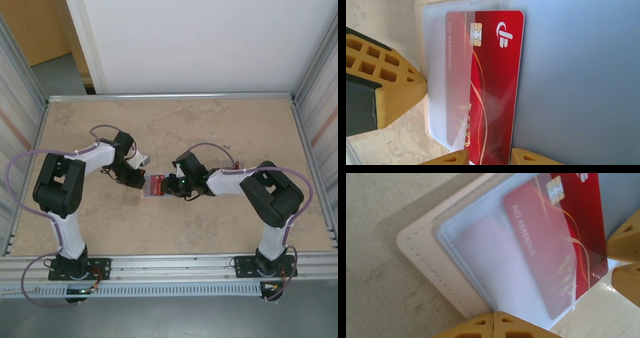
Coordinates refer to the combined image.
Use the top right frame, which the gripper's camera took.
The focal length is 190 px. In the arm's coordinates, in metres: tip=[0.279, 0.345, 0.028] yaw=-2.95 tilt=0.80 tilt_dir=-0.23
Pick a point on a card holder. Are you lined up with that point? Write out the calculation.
Card holder: pixel (568, 95)
Spot straight below the gripper: (499, 153)
Error right in the picture ≈ 0.032 m
Error up in the picture ≈ 0.035 m
Picture right, in the arm's axes = (cos(yaw), sin(yaw)) = (cos(-2.95), sin(-2.95)) = (-0.982, -0.190)
Picture up, in the arm's axes = (-sin(yaw), cos(yaw)) = (0.190, -0.982)
Move = error right · picture right + error up · picture up = 0.032 · (-0.982, -0.190) + 0.035 · (0.190, -0.982) = (-0.025, -0.040) m
Goal = tip + move = (0.279, 0.345) + (-0.025, -0.040) = (0.254, 0.305) m
Length of the move = √((-0.025)² + (-0.040)²) = 0.047 m
Lined up (within 0.02 m)? 0.047 ≥ 0.02, so no
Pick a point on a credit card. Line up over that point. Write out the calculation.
Credit card: pixel (490, 85)
Spot straight below the gripper: (499, 153)
Error right in the picture ≈ -0.004 m
Error up in the picture ≈ 0.035 m
Picture right, in the arm's axes = (cos(yaw), sin(yaw)) = (cos(-2.95), sin(-2.95)) = (-0.982, -0.190)
Picture up, in the arm's axes = (-sin(yaw), cos(yaw)) = (0.190, -0.982)
Move = error right · picture right + error up · picture up = -0.004 · (-0.982, -0.190) + 0.035 · (0.190, -0.982) = (0.011, -0.034) m
Goal = tip + move = (0.279, 0.345) + (0.011, -0.034) = (0.290, 0.311) m
Length of the move = √(0.011² + (-0.034)²) = 0.036 m
Lined up before moving (within 0.02 m)? 0.036 ≥ 0.02, so no
